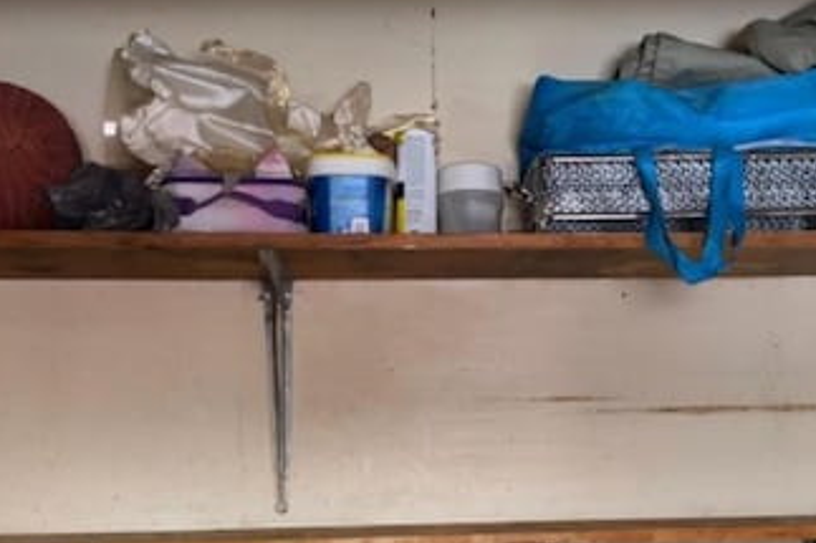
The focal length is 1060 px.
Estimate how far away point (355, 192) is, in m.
1.369
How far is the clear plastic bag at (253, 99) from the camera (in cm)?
148.6
